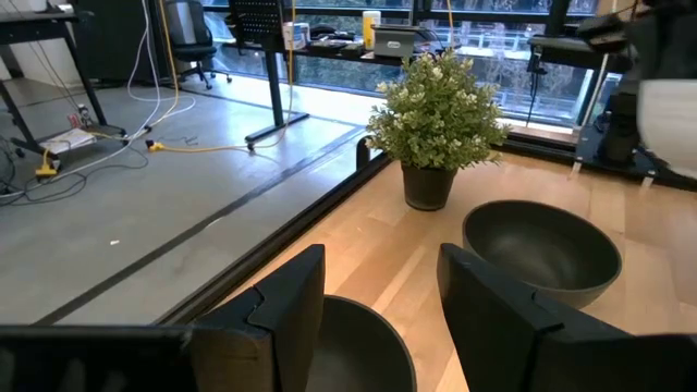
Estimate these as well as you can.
Someone sees this photo directly on a screen. Which half, left or right, should they look at to find the part of the black bowl at (542, 244)? Format: JSON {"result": "right"}
Turning the photo 90 degrees so its right edge becomes the bottom, would the potted plant be below or above the gripper? Format: JSON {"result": "below"}
If only the right half of the picture were kept, would the part of the black bowl at (542, 244) be cropped out? Format: JSON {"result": "no"}
